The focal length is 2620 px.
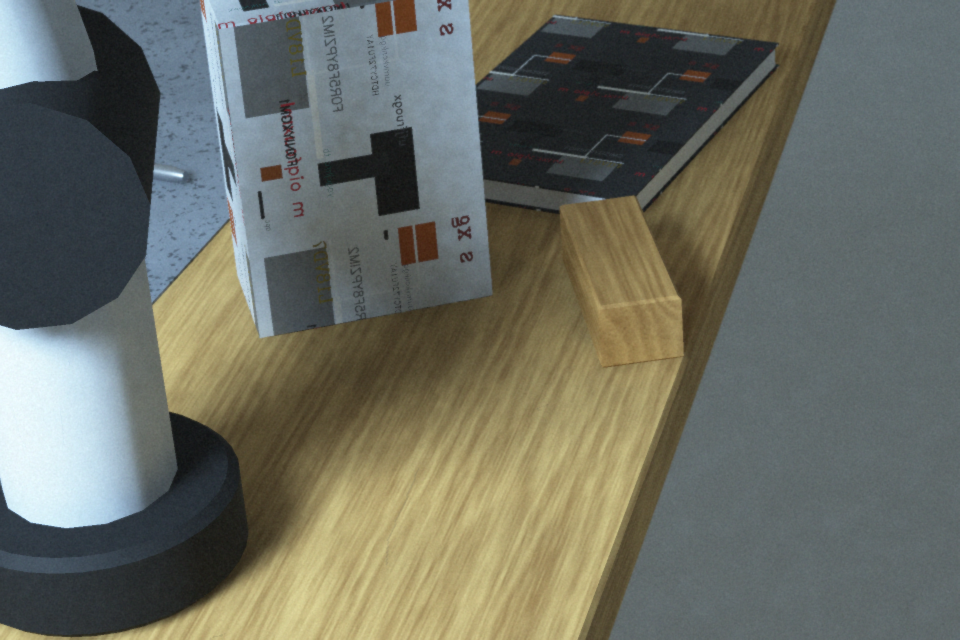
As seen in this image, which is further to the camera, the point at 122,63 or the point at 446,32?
the point at 446,32

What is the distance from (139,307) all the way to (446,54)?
0.726 ft

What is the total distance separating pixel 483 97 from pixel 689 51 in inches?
4.43

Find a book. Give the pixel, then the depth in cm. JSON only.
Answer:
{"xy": [608, 109], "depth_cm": 128.4}

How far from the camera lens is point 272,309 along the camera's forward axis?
3.712 feet

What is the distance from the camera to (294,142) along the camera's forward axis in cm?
109.7

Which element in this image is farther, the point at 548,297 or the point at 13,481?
the point at 548,297

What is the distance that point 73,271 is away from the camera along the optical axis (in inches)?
34.98

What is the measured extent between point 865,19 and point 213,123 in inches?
84.37

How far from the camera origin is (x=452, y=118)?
1.110 meters

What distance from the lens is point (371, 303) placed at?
1.142 m

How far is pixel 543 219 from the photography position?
121.6cm

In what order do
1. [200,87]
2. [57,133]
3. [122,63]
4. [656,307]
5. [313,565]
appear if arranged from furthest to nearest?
[200,87], [656,307], [313,565], [122,63], [57,133]

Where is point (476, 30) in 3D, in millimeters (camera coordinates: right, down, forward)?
(-2, -156, 1415)

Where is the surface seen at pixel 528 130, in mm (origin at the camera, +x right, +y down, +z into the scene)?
(23, -92, 1270)

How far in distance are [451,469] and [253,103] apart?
0.581 ft

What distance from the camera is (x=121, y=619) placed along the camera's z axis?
0.948 meters

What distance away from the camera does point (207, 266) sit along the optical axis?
1200 mm
